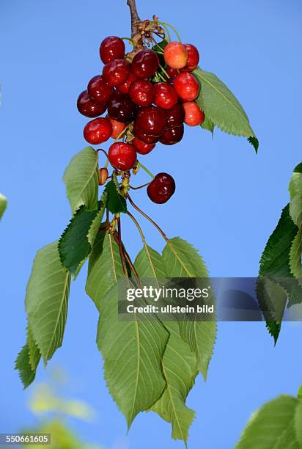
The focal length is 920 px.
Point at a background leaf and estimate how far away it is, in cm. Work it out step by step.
Position in the image: (48, 300)
Endpoints: (45, 363), (50, 244)
Apparent size = √((50 - 45)² + (363 - 244)²) = 119 px
Actual size ≈ 8.2 cm
Distance from the camera = focal length · actual size / apparent size = 920 · 8.2 / 119 = 63.4 cm
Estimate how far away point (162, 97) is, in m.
0.635
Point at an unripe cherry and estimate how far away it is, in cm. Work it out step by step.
Position in the image: (175, 55)
Endpoints: (171, 42), (180, 68)
Apparent size = √((180 - 171)² + (68 - 42)²) = 28 px
Actual size ≈ 2.0 cm
Distance from the camera = focal length · actual size / apparent size = 920 · 2.0 / 28 = 65.7 cm
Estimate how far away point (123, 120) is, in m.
0.645
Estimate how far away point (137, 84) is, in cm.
62.7
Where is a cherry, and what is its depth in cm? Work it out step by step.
Position in the image: (161, 188)
Endpoints: (153, 202), (169, 174)
Apparent size = √((169 - 153)² + (202 - 174)²) = 32 px
Actual size ≈ 2.3 cm
Distance from the camera = focal length · actual size / apparent size = 920 · 2.3 / 32 = 66.1 cm
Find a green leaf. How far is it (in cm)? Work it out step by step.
Position in the image: (192, 329)
Endpoints: (177, 237), (205, 378)
Apparent size = √((205 - 177)² + (378 - 237)²) = 144 px
Actual size ≈ 10.5 cm
Distance from the camera = focal length · actual size / apparent size = 920 · 10.5 / 144 = 67.1 cm
